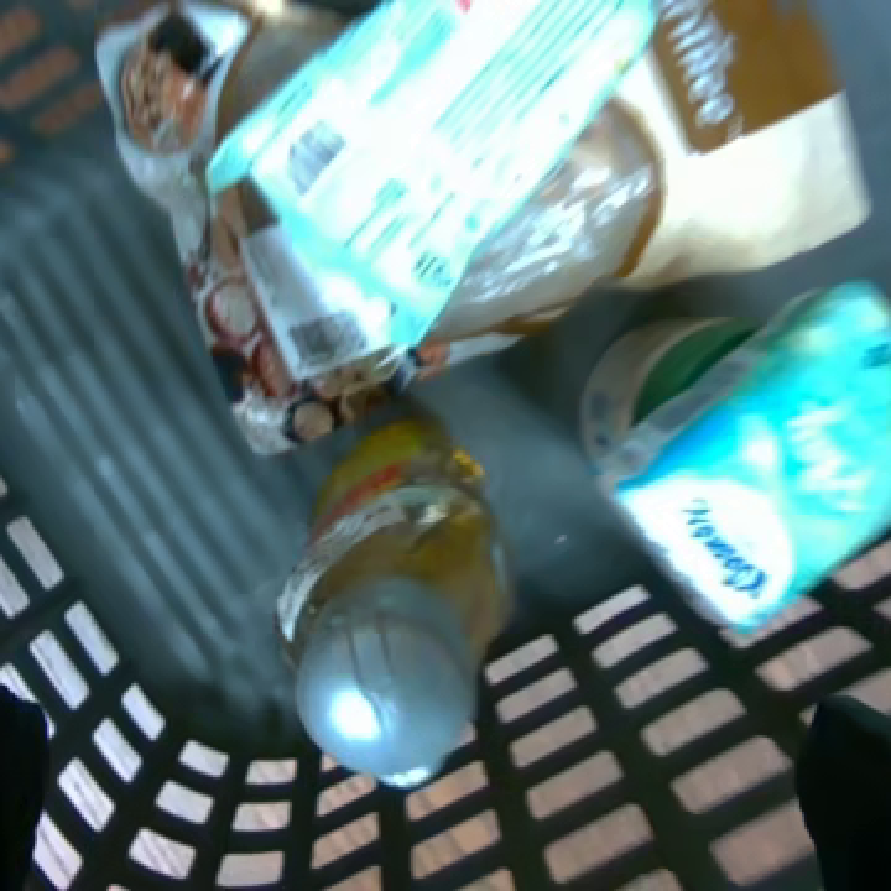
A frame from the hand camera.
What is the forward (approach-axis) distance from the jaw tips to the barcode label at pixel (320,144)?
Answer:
6.3 inches.
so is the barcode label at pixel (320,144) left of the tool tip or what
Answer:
Yes.
